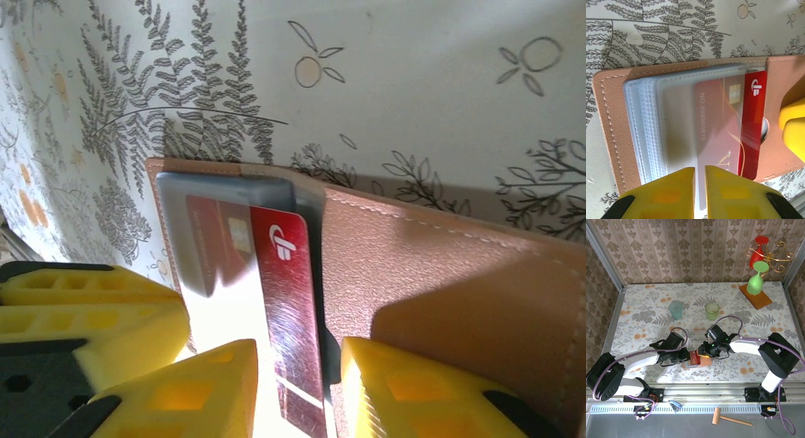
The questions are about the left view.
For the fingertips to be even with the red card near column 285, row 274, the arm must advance 1.7 centimeters.
